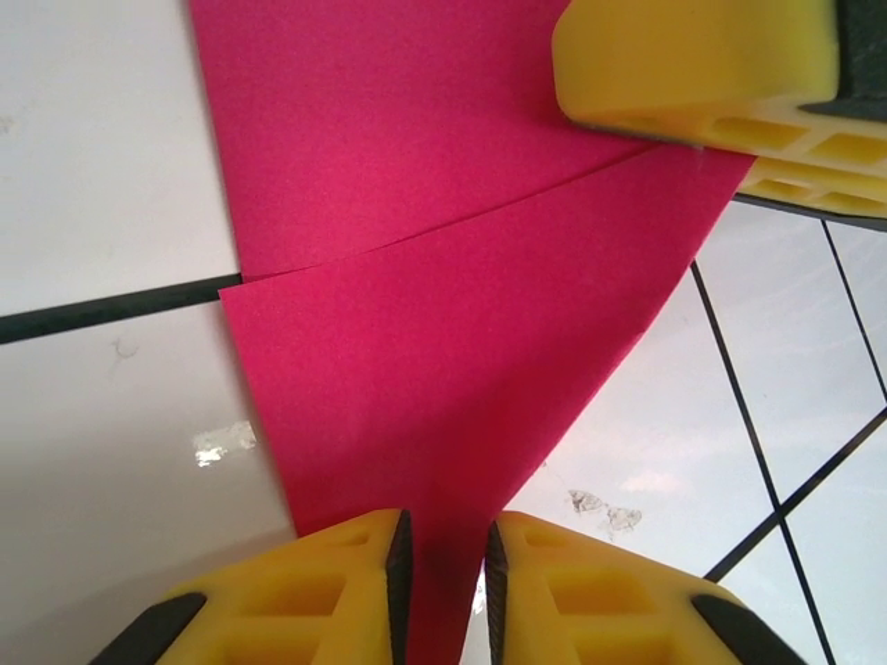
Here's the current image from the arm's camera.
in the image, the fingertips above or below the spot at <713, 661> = above
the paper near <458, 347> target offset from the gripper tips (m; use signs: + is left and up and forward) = (-0.002, 0.023, 0.027)
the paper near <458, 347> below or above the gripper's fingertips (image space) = above
